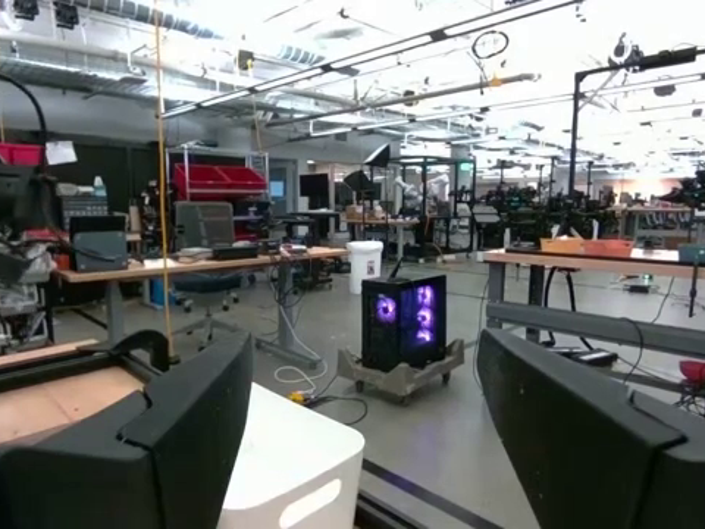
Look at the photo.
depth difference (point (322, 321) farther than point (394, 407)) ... 142 centimeters
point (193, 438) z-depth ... 7 centimeters
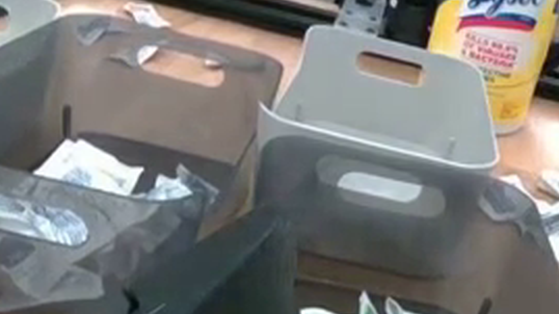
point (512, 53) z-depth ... 56 centimeters
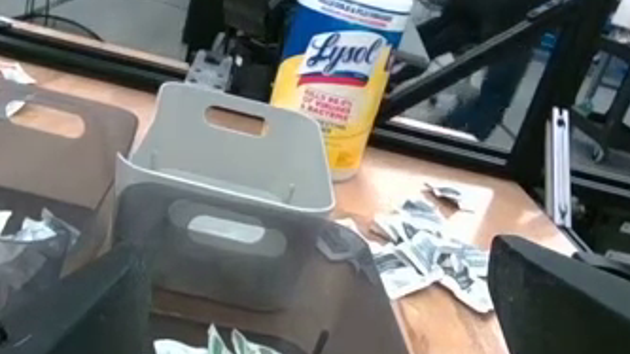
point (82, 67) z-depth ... 71 centimeters
